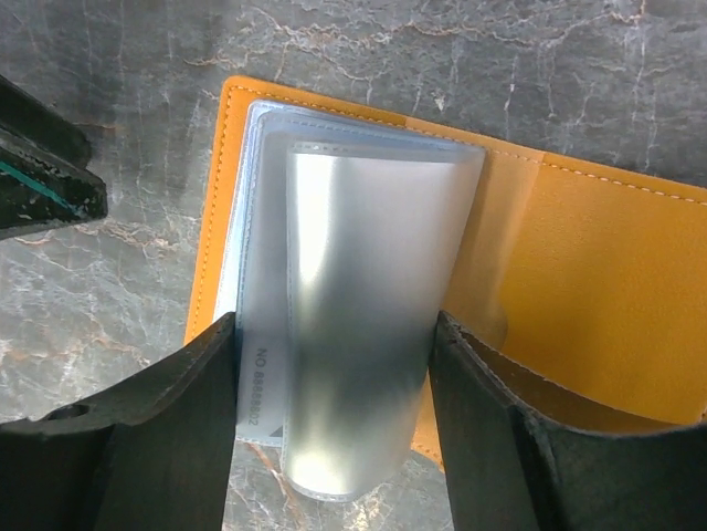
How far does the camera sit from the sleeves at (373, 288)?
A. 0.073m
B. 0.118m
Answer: B
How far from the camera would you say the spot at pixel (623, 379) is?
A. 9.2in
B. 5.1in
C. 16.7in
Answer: B
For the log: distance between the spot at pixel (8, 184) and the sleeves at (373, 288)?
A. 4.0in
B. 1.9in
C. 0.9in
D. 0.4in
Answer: A
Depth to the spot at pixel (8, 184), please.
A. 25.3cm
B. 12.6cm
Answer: B
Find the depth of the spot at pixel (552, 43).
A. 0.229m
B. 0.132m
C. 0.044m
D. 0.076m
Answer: B
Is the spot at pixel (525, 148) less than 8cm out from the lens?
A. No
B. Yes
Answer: A
